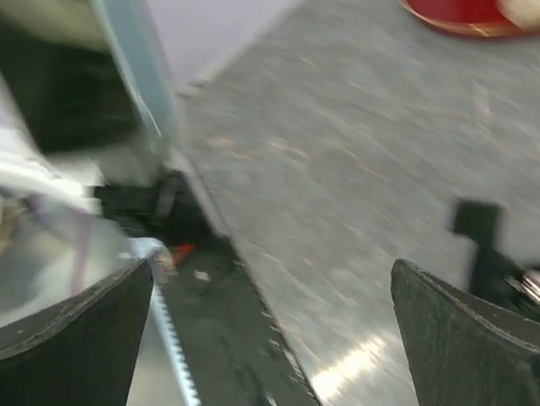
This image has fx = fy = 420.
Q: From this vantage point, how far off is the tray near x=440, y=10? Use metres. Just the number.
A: 0.524
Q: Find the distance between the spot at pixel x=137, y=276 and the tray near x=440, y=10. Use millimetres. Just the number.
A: 536
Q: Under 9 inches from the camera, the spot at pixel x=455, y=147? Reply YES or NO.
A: NO.
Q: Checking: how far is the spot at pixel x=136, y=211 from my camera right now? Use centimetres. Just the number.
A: 44.1
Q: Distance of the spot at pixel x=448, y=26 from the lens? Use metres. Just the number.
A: 0.486
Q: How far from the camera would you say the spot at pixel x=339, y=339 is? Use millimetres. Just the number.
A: 407
